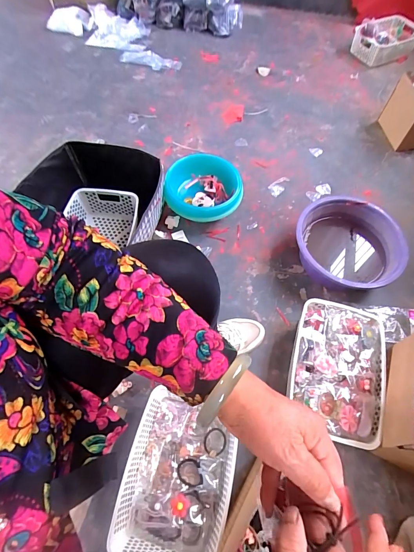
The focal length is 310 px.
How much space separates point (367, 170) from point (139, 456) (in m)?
1.143

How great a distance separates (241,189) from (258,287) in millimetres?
303

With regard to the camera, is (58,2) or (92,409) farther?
(58,2)

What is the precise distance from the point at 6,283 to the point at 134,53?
6.055 feet

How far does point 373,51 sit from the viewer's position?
1308 millimetres

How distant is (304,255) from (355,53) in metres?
1.101

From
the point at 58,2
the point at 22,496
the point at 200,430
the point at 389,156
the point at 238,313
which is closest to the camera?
the point at 22,496

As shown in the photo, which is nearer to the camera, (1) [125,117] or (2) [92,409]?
(2) [92,409]

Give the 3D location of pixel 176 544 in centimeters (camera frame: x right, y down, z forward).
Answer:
(-5.9, 52.4, 59.8)

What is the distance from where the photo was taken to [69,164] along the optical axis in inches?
36.78

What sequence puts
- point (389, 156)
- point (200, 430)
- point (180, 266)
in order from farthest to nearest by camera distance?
point (389, 156)
point (200, 430)
point (180, 266)

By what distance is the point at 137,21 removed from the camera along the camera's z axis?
212.3 centimetres

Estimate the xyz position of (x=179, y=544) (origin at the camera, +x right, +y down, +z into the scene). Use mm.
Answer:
(-54, 525, 599)

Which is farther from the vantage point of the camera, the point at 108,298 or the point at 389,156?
the point at 389,156

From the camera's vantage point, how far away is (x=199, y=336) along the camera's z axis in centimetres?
27.3

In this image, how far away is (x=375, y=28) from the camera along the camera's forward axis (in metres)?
1.266

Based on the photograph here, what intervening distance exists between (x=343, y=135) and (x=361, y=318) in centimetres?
77.7

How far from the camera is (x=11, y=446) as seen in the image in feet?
0.715

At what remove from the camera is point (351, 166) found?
107.7cm

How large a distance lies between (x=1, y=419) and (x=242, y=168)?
1.048 meters

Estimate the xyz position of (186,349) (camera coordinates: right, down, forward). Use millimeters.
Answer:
(-18, 63, 262)

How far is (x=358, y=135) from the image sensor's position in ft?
3.812

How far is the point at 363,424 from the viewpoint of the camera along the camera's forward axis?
2.077 feet
